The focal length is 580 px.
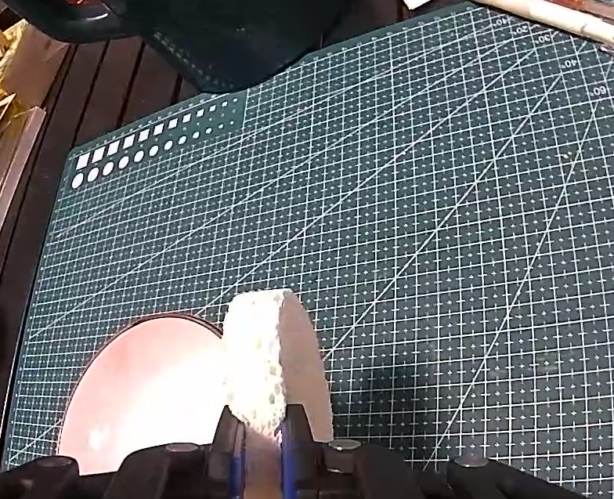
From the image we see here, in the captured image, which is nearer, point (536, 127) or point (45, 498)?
point (45, 498)

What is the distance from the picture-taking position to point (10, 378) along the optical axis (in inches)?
15.07

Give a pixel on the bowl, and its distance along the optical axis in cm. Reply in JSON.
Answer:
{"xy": [140, 395], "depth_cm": 22.7}

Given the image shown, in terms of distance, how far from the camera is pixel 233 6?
1.041 feet

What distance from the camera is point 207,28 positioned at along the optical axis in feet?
1.071

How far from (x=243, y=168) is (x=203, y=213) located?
0.116 ft

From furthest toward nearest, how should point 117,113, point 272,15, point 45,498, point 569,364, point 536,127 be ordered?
point 117,113 > point 272,15 > point 536,127 > point 569,364 > point 45,498

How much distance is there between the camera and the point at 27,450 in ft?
1.123

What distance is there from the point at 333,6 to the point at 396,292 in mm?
197

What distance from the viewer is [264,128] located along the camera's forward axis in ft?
1.118

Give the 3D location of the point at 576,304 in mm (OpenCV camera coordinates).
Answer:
(104, 20, 208)

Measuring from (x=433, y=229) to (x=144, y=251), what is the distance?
0.611 ft

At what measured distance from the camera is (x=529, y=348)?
21.1cm

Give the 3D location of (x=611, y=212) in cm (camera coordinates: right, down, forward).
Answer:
(12.4, -1.6, 21.3)

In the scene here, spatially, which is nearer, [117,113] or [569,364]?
[569,364]

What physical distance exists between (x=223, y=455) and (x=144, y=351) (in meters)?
0.136

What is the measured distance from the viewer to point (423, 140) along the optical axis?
0.277 m

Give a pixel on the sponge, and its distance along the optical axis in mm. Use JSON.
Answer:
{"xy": [273, 364], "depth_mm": 125}

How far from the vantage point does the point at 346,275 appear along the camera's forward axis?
26.9 cm

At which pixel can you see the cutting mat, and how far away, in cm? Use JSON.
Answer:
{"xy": [500, 246], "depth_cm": 23.5}
